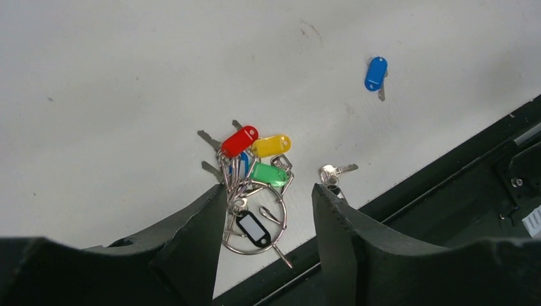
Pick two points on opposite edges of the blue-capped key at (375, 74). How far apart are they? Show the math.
Physical size ≈ 4.8 cm
Endpoints: (374, 91), (378, 56)
Size in the image = √((378 - 374)² + (91 - 56)²) = 35 px
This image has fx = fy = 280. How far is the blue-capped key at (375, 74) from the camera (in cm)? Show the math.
Distance = focal length × physical size / size in the image = 280 × 4.8 / 35 = 38.4 cm
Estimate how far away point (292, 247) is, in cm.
32.1
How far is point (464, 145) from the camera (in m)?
0.385
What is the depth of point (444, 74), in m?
0.394
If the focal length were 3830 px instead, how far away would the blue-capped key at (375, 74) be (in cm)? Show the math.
Distance = focal length × physical size / size in the image = 3830 × 4.8 / 35 = 525.3 cm
